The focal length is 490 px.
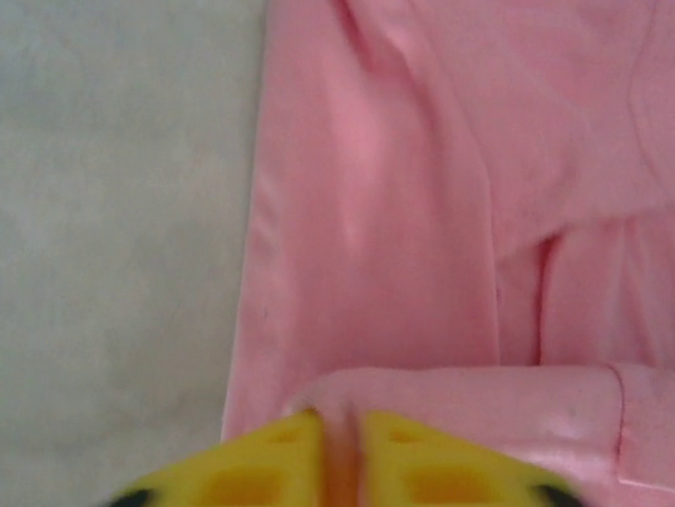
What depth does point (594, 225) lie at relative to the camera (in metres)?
0.191

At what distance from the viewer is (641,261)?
7.92 inches

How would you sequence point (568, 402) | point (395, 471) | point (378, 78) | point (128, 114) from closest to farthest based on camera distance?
point (395, 471), point (568, 402), point (128, 114), point (378, 78)

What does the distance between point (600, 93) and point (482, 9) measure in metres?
0.060

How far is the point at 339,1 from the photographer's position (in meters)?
0.169

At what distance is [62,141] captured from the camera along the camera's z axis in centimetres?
14.6

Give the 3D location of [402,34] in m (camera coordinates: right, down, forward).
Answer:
(0.023, -0.076, 0.170)

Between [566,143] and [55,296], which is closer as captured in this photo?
[55,296]

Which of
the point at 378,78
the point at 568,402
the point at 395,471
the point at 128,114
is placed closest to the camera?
the point at 395,471

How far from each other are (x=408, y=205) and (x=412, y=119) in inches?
1.19

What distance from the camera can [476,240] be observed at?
17.4cm

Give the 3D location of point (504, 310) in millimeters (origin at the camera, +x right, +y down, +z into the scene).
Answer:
(63, 21, 185)

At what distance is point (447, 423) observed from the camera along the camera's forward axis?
0.111 metres

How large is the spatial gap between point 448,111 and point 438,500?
135mm

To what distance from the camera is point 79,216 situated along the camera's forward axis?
0.483 ft

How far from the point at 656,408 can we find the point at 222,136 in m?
0.153

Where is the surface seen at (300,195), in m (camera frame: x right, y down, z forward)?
(-0.012, -0.019, 0.164)

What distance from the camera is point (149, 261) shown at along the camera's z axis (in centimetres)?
15.3

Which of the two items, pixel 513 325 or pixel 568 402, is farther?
pixel 513 325

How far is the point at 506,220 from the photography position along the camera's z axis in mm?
179

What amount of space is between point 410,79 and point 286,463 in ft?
0.461

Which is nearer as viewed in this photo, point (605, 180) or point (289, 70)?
point (289, 70)

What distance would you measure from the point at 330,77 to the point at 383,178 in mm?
39
